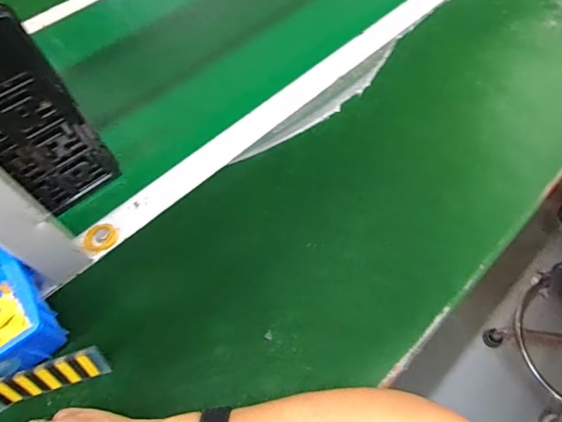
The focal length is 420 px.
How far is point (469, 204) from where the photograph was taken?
45.3 cm

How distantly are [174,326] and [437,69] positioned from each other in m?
0.457

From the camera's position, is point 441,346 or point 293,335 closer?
point 293,335

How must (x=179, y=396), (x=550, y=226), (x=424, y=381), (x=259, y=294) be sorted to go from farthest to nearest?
(x=550, y=226) → (x=424, y=381) → (x=259, y=294) → (x=179, y=396)

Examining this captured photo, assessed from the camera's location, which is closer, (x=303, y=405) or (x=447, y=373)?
(x=303, y=405)

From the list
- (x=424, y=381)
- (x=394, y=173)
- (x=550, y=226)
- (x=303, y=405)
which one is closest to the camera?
(x=303, y=405)

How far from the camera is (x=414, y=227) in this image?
0.451m

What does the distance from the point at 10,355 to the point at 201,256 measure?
18.2 centimetres

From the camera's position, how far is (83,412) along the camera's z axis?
0.344 meters

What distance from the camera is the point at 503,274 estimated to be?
1086mm

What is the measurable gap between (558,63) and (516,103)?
0.334 ft

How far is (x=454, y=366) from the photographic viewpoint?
40.45 inches

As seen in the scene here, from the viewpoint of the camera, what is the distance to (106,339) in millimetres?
431

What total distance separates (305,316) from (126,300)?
185mm

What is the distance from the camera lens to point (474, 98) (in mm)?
527

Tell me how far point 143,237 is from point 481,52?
19.93 inches

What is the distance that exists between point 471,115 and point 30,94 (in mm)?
480

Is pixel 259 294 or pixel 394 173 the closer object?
pixel 259 294

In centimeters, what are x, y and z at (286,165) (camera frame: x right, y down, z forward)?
(0.8, -5.5, 50.5)

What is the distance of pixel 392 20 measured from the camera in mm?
625

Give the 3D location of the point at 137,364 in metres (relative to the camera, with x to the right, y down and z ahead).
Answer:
(-0.132, 0.142, 0.414)

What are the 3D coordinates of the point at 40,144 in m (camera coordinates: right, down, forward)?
(-0.234, -0.066, 0.432)

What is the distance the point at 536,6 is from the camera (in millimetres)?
603
